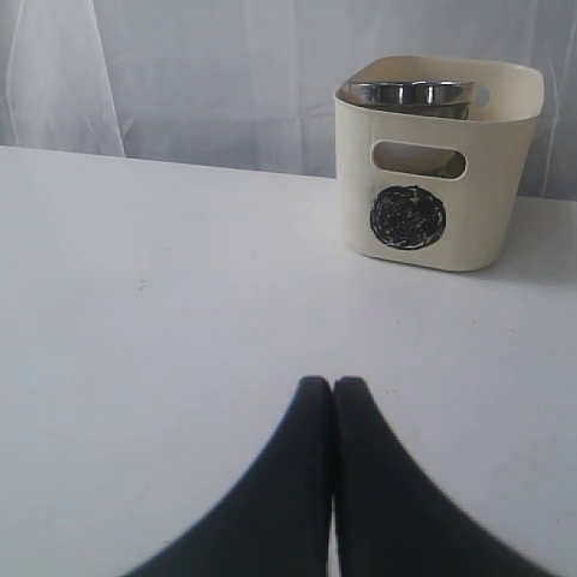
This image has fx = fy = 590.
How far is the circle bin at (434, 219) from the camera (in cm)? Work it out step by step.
True span ≈ 18.0 cm
Opposite edges: (336, 155), (522, 170)
Span in pixels = √((522 − 336)² + (170 − 155)²) = 187 px
Depth = focal length × true span / span in pixels = 590 × 18.0 / 187 = 56.8 cm
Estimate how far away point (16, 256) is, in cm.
59.6
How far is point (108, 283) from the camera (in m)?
0.56
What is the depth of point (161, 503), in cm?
33.4
